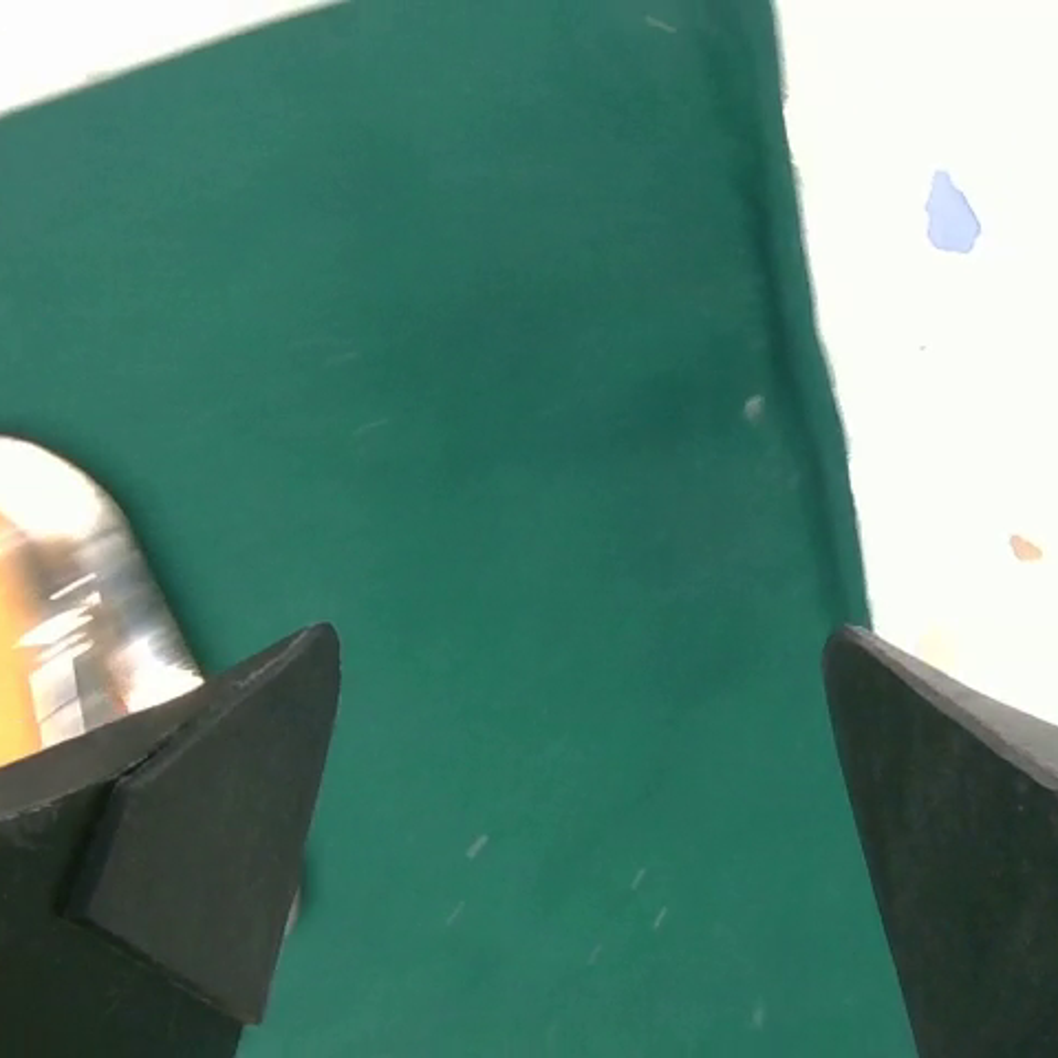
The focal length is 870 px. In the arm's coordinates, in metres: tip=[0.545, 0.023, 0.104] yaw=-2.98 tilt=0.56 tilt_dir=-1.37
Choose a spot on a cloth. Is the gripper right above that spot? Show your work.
Cloth: at (527, 441)
Where the gripper would land: (591, 512)
Offset right in the image: about -0.016 m
Offset up in the image: about 0.020 m
Image right, in the arm's axes = (cos(yaw), sin(yaw)) = (cos(-2.98), sin(-2.98)) = (-0.987, -0.161)
Image up, in the arm's axes = (-sin(yaw), cos(yaw)) = (0.161, -0.987)
Move = offset right * image right + offset up * image up = -0.016 * (-0.987, -0.161) + 0.020 * (0.161, -0.987) = (0.019, -0.017) m
Goal = tip + move = (0.545, 0.023) + (0.019, -0.017) = (0.564, 0.006) m
Length of the move = sqrt(0.019^2 + (-0.017)^2) = 0.025 m
Lined up (within 0.02 m)? 0.025 >= 0.02, so no
